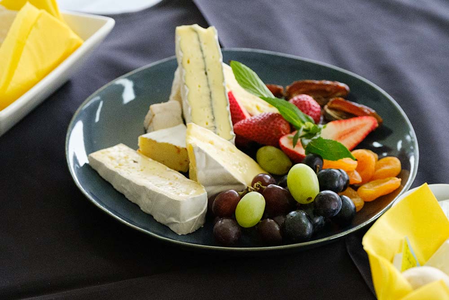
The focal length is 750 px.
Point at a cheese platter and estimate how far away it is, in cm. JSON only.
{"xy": [213, 142], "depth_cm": 54.3}
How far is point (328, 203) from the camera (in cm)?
46.9
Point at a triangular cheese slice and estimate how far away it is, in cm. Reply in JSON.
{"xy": [218, 162], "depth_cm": 51.3}
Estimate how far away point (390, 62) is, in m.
0.677
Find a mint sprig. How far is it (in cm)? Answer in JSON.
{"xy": [291, 117], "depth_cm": 54.5}
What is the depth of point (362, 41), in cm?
70.8
